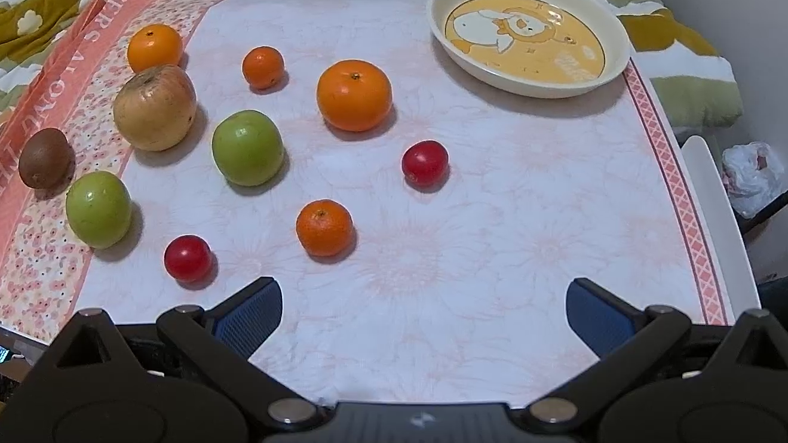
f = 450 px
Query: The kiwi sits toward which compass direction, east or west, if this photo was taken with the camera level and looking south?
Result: east
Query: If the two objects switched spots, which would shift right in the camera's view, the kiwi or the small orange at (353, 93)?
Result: the kiwi
